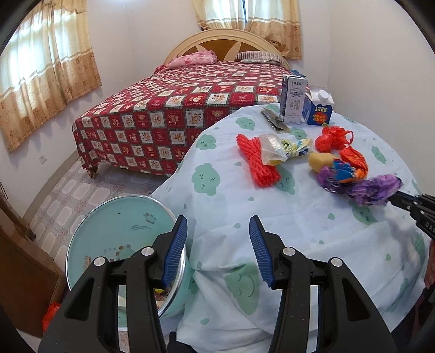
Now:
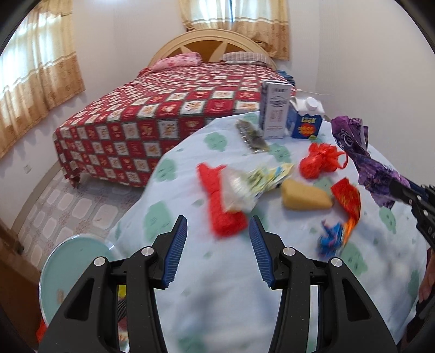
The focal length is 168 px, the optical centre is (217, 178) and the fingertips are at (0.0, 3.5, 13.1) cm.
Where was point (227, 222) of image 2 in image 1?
[266, 173]
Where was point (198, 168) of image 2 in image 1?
[237, 138]
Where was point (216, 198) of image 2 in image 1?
[254, 158]
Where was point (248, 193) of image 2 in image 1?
[282, 148]
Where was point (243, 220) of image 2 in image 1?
[277, 174]
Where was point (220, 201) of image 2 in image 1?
[259, 159]
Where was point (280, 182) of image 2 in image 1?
[302, 150]
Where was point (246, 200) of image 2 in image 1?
[282, 153]
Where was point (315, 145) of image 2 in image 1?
[327, 128]
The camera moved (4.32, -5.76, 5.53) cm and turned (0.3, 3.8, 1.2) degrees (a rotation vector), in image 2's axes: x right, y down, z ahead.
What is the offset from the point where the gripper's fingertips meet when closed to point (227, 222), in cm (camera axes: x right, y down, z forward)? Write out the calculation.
Same point in image 1: (266, 173)
Lens distortion: small
With the camera's turn undone = (266, 173) rotated by (-0.3, -3.8, -1.2) degrees = (254, 173)
Disparity in y = 173 − 222 = -49 px
Pixels from centre = 173 − 178 = -5 px
Depth = (focal length × move down − pixels from centre × move ahead) / disparity = (168 × (-5.76) − (-5) × 5.53) / (-49) = (-967.68 − (-27.65)) / (-49) = -940.03 / (-49) = 19.2 cm
Right of the camera = (x − centre x) × depth / focal length = (227 − 217) × 19.2 / 168 = 1.1 cm
Down from the camera = (y − centre y) × depth / focal length = (222 − 178) × 19.2 / 168 = 5.0 cm
From the fingertips = (right, down, depth) − fingertips = (1.1, 5.0, 19.2) − (0.0, 3.5, 13.1) = (1.1, 1.5, 6.1) cm
Is that point where the fingertips would close? no
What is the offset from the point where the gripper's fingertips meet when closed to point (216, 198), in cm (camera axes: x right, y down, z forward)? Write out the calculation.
Same point in image 1: (254, 158)
Lens distortion: small
With the camera's turn undone = (254, 158) rotated by (-0.3, -3.8, -1.2) degrees = (242, 158)
Disparity in y = 158 − 198 = -40 px
Pixels from centre = 158 − 178 = -20 px
Depth = (focal length × move down − pixels from centre × move ahead) / disparity = (168 × (-5.76) − (-20) × 5.53) / (-40) = (-967.68 − (-110.6)) / (-40) = -857.08 / (-40) = 21.4 cm
Right of the camera = (x − centre x) × depth / focal length = (216 − 217) × 21.4 / 168 = -0.1 cm
Down from the camera = (y − centre y) × depth / focal length = (198 − 178) × 21.4 / 168 = 2.5 cm
From the fingertips = (right, down, depth) − fingertips = (-0.1, 2.5, 21.4) − (0.0, 3.5, 13.1) = (-0.1, -1.0, 8.3) cm
Is that point where the fingertips would close? no
